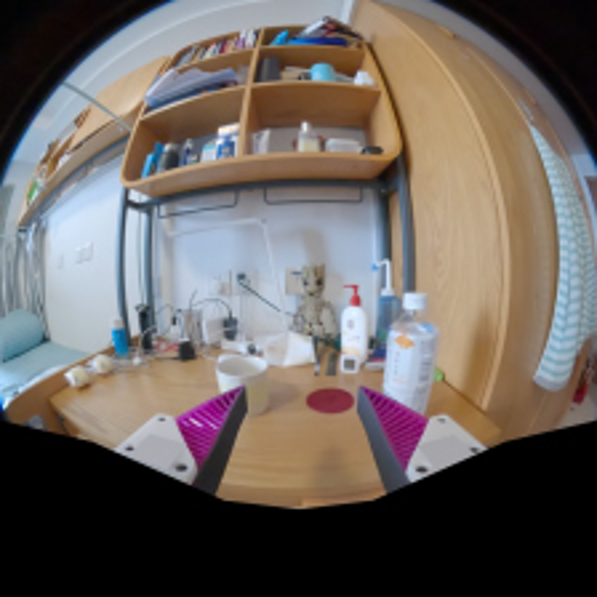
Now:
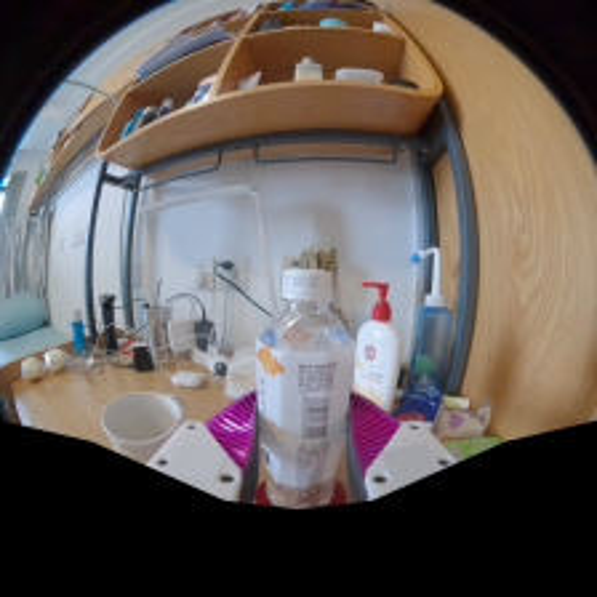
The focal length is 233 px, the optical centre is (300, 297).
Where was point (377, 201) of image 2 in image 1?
[347, 225]
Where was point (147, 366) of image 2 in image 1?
[191, 356]
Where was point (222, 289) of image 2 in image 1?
[238, 294]
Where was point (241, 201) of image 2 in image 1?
[248, 227]
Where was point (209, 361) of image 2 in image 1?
[240, 346]
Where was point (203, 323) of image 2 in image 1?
[230, 320]
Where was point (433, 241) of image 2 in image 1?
[386, 252]
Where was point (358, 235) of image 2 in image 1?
[335, 251]
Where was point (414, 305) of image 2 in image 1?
[375, 295]
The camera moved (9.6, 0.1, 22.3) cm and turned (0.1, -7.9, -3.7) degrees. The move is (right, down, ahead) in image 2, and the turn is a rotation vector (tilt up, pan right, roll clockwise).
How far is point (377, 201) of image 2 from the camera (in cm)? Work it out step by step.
Same point in image 1: (347, 225)
Lens distortion: too large to triangulate
Estimated depth ≈ 49.3 cm
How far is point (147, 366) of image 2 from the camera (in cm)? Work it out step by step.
Same point in image 1: (191, 356)
Lens distortion: too large to triangulate
Estimated depth ≈ 40.0 cm
